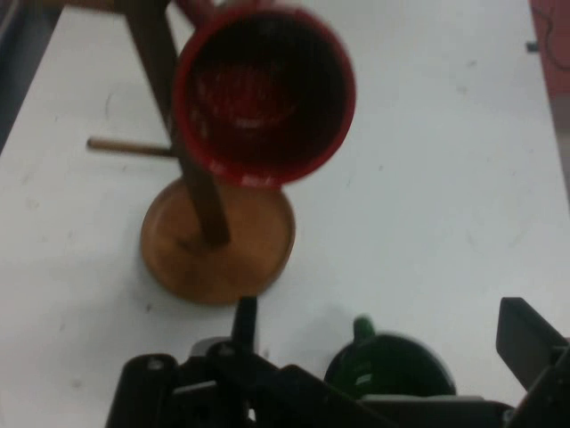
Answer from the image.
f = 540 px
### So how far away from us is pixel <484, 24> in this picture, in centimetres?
65.4 cm

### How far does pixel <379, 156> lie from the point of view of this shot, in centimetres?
56.5 cm

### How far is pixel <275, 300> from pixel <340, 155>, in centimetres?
17.4 cm

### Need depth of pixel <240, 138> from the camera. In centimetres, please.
36.4 cm

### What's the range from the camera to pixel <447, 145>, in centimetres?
56.7 cm

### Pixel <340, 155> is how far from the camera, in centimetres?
56.9 cm

